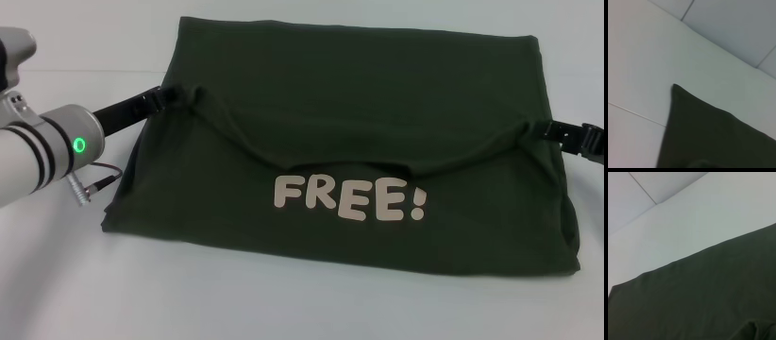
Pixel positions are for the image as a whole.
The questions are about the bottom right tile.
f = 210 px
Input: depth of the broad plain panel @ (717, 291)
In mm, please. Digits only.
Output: 361
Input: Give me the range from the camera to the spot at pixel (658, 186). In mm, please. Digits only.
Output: 907
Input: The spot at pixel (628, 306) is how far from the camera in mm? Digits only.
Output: 517
